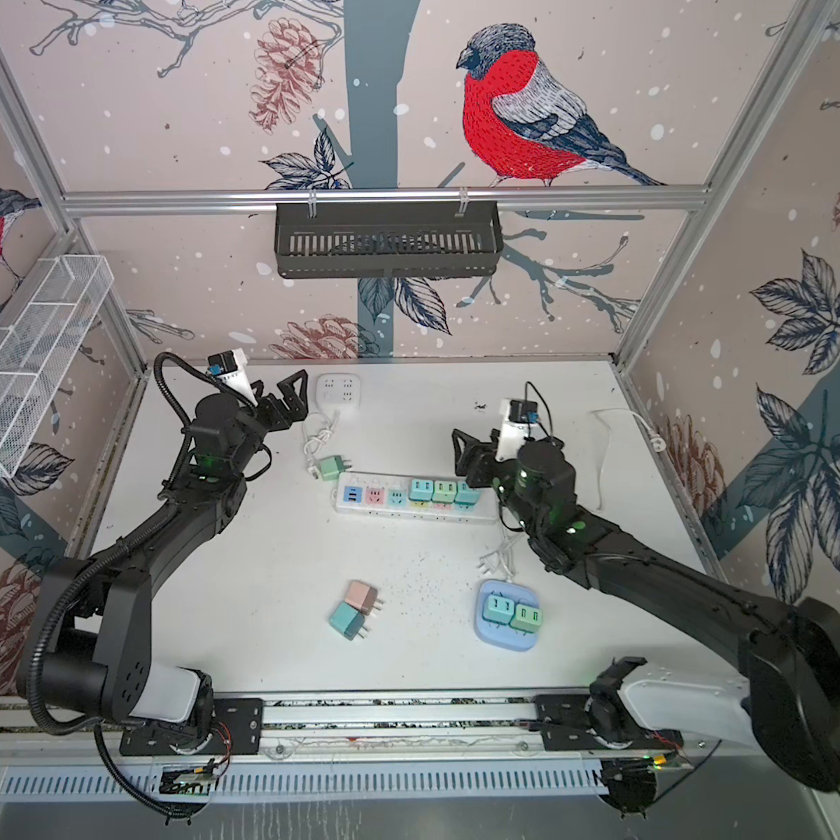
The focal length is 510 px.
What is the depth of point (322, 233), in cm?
96.1
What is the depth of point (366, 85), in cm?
83.4
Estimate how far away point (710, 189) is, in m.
0.923
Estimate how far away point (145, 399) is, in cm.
117.6
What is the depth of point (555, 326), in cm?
121.0
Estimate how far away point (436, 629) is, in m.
0.838
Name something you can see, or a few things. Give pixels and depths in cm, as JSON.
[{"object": "blue rounded power strip", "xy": [504, 635], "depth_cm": 80.6}, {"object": "teal plug adapter loose", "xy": [499, 609], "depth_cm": 78.8}, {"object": "teal green front adapter", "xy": [344, 618], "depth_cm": 83.5}, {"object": "white square power strip", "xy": [340, 390], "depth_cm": 114.7}, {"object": "white power strip cable", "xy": [656, 444], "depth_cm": 110.8}, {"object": "pink plug adapter", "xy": [361, 596], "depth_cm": 85.8}]
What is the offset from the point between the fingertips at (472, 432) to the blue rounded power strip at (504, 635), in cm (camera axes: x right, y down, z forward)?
4.3, 32.0, -3.0
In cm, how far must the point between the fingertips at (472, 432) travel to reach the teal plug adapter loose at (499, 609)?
27.6
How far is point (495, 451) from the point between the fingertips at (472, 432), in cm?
10.4
